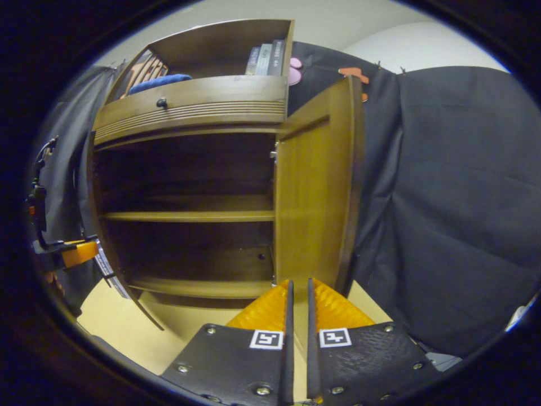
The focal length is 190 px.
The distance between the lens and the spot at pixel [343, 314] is 79 millimetres.
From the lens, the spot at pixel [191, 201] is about 518 millimetres away.
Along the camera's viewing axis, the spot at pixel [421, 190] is 629 millimetres out.
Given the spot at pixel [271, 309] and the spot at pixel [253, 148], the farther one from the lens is the spot at pixel [253, 148].
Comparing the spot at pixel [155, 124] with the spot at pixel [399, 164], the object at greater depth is the spot at pixel [399, 164].
